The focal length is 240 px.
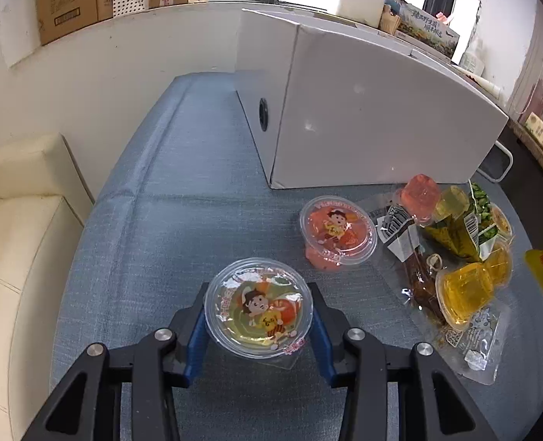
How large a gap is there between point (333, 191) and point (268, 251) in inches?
3.13

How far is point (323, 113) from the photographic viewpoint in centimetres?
13.3

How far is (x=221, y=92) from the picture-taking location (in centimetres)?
28.6

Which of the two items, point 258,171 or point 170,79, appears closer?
point 258,171

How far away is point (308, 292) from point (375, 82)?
0.415 feet

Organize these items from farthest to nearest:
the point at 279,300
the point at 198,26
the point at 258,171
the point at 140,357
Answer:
the point at 198,26 > the point at 258,171 > the point at 279,300 > the point at 140,357

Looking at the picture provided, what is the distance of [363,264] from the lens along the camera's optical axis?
15.1 cm

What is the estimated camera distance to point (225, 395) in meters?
0.094

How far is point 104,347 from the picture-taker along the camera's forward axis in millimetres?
58

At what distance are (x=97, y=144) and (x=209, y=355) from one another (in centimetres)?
62.7

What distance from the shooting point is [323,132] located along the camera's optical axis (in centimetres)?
14.5

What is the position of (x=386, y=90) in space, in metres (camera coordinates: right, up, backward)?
(0.074, 0.083, -0.124)

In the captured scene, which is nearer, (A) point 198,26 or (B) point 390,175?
(B) point 390,175

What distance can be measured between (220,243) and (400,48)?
395 millimetres

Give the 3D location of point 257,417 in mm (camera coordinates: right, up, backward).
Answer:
(-6, -98, -89)

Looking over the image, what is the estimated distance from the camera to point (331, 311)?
0.306 feet

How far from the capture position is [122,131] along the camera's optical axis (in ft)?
1.537
